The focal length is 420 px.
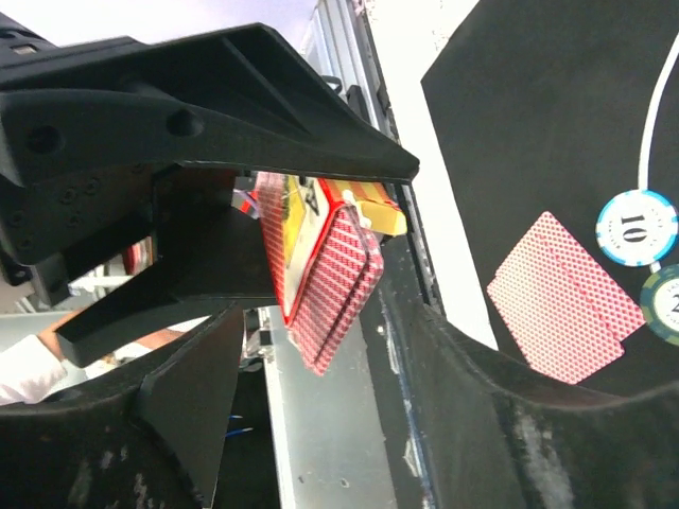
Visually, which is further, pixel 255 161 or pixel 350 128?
pixel 350 128

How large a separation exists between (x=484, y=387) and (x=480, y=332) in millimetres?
266

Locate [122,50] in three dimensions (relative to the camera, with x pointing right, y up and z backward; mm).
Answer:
(-60, 56, -112)

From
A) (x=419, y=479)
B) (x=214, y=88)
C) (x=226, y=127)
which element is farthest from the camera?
(x=419, y=479)

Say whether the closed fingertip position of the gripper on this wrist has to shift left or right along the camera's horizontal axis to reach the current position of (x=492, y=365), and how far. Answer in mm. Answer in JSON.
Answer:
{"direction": "right", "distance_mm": 37}

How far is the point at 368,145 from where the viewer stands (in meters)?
0.145

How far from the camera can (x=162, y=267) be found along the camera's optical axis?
17.5 cm

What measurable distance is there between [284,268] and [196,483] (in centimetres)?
8.7

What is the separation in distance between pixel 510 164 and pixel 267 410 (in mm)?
947

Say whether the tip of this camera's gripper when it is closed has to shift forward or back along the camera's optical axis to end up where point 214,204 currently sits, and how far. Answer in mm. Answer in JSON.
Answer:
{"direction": "forward", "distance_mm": 49}

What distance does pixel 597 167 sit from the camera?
237 mm

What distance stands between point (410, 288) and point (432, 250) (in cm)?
5.1

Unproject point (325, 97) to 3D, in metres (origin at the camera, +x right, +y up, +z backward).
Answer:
(-0.006, 0.059, -0.151)

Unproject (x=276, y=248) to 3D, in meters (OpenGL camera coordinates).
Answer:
(-0.029, 0.004, -0.182)

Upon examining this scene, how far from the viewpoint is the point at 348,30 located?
1.700 feet

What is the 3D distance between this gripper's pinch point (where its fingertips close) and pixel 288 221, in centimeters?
4.2

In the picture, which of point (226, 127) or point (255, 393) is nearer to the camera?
point (226, 127)

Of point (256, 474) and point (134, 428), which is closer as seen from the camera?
point (134, 428)

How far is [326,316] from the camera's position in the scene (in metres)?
0.141

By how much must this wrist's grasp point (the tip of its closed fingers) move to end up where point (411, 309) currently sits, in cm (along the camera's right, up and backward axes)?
(7.3, -3.1, -26.0)

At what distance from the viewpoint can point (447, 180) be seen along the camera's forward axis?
355mm

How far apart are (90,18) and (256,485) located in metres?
0.950

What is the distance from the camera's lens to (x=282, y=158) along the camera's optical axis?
12.9cm

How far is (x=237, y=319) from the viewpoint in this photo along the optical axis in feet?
0.461

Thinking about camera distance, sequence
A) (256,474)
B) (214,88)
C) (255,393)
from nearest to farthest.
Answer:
(214,88) < (256,474) < (255,393)

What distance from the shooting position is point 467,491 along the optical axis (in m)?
0.084

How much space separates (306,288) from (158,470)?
0.273 ft
